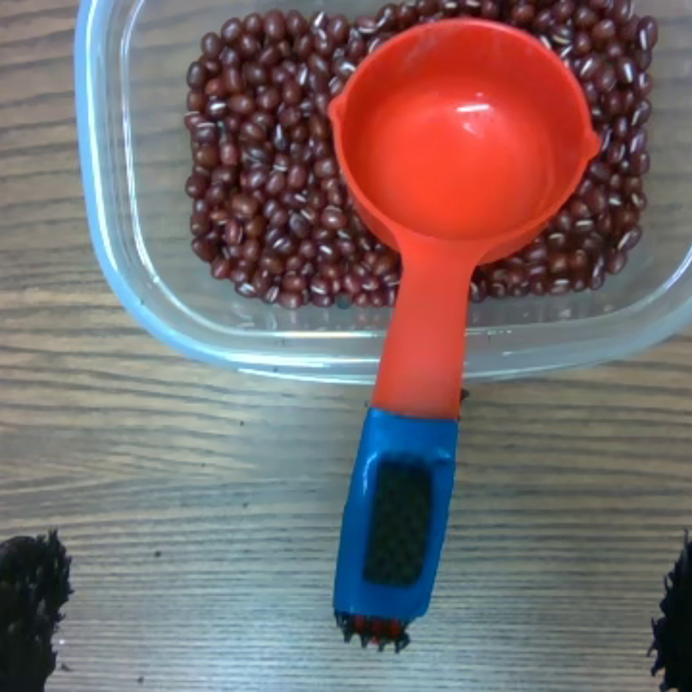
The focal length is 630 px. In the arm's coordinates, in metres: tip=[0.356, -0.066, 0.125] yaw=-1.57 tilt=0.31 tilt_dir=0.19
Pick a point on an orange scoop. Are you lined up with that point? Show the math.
Orange scoop: pixel (460, 114)
Spot straight below the gripper: (383, 481)
Gap right in the image ≈ 0.018 m
Gap up in the image ≈ 0.089 m
Image right, in the arm's axes = (cos(yaw), sin(yaw)) = (cos(-1.57), sin(-1.57)) = (0.001, -1.000)
Image up, in the arm's axes = (-sin(yaw), cos(yaw)) = (1.000, 0.001)
Move = gap right · image right + gap up · image up = 0.018 · (0.001, -1.000) + 0.089 · (1.000, 0.001) = (0.089, -0.018) m
Target = tip + move = (0.356, -0.066) + (0.089, -0.018) = (0.445, -0.084) m
Length of the move = √(0.089² + (-0.018)²) = 0.091 m
Lined up (within 0.02 m)? 0.091 ≥ 0.02, so no
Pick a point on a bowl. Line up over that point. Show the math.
Bowl: pixel (533, 335)
Spot straight below the gripper: (383, 481)
Gap right in the image ≈ 0.035 m
Gap up in the image ≈ 0.030 m
Image right, in the arm's axes = (cos(yaw), sin(yaw)) = (cos(-1.57), sin(-1.57)) = (0.001, -1.000)
Image up, in the arm's axes = (-sin(yaw), cos(yaw)) = (1.000, 0.001)
Move = gap right · image right + gap up · image up = 0.035 · (0.001, -1.000) + 0.030 · (1.000, 0.001) = (0.030, -0.035) m
Target = tip + move = (0.356, -0.066) + (0.030, -0.035) = (0.386, -0.101) m
Length of the move = √(0.030² + (-0.035)²) = 0.046 m
Lined up already (within 0.02 m)? 0.046 ≥ 0.02, so no
